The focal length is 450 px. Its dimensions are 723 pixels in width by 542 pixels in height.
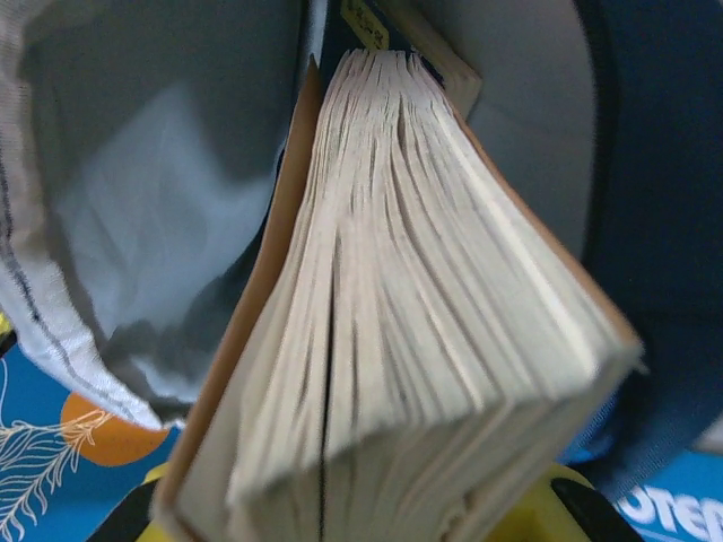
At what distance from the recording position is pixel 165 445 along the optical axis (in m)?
0.726

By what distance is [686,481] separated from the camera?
197mm

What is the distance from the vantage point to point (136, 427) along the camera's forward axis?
0.716m

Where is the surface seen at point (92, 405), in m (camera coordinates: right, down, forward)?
(-0.425, 0.215, 0.699)

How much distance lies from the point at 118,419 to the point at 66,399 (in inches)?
3.26

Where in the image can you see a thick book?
(429,316)

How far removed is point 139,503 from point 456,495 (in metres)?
0.042

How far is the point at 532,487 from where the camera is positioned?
0.061 meters

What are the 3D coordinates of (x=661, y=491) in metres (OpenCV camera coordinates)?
(0.142, 0.104, 0.207)

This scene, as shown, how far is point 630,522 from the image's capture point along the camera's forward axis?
22.1 cm

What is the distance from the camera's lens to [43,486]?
640mm

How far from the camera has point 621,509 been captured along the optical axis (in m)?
0.224

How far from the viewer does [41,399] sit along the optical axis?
0.673 metres
